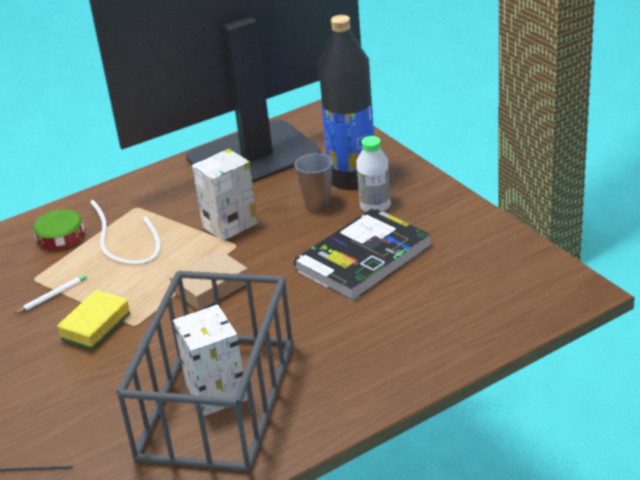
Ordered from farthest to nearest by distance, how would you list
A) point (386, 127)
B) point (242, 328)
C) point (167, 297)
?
1. point (386, 127)
2. point (242, 328)
3. point (167, 297)

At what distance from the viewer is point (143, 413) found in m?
1.595

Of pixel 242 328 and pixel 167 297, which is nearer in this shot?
pixel 167 297

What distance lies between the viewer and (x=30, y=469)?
158.2 centimetres

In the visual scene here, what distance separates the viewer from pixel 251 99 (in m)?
2.115

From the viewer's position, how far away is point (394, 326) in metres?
1.769

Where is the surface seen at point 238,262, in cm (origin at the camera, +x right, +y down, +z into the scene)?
(-13.1, 3.6, 188.1)

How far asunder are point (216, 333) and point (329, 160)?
52.5 centimetres

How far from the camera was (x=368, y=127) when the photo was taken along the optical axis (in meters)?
2.034

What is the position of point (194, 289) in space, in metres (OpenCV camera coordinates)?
(-0.197, 0.078, 1.832)

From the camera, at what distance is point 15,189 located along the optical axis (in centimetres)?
374.2

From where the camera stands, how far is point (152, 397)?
149.6cm

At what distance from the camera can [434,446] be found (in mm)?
2662

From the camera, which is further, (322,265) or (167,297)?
(322,265)

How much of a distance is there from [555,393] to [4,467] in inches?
60.57

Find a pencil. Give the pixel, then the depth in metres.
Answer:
(52,293), 1.893 metres

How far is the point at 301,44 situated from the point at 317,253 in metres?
0.455

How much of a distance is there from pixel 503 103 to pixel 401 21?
64.08 inches
